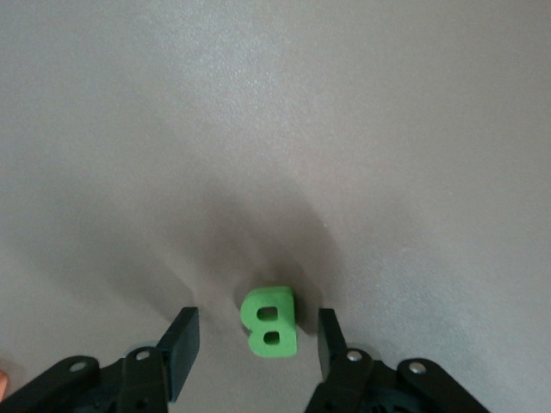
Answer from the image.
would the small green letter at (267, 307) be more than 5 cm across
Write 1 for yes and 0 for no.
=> 0
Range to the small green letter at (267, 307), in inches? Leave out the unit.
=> 6.2
